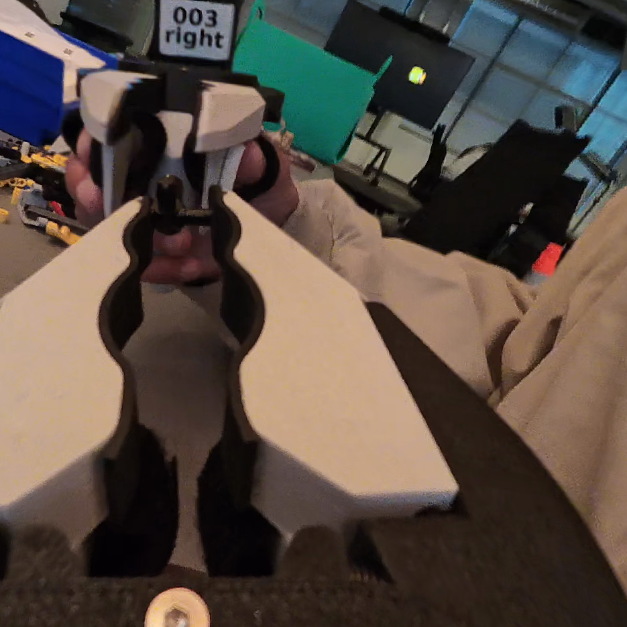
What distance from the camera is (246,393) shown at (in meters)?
0.079

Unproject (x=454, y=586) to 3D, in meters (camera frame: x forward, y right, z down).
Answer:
(0.065, 0.013, 0.028)

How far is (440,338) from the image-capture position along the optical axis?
357mm

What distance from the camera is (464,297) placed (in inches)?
14.51

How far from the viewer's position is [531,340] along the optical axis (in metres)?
0.356

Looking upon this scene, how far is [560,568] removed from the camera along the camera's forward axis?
0.069m

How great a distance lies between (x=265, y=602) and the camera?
55mm

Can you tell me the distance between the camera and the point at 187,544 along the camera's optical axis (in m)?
0.240

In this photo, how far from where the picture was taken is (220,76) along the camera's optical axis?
0.792 feet

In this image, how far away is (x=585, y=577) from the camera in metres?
0.069
